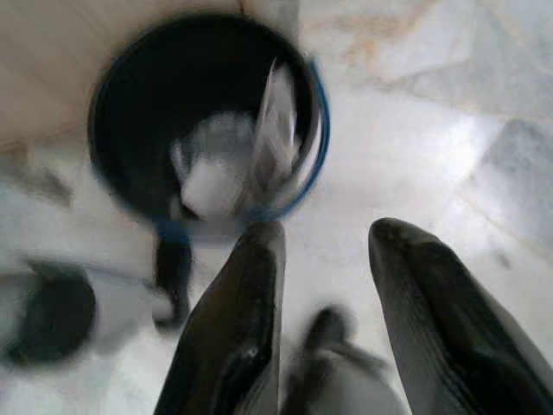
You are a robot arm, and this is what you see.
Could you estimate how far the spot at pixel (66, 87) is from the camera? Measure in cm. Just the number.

59

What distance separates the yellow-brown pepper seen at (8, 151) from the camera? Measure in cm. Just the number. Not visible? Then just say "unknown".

unknown

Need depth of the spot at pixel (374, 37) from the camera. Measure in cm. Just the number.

71

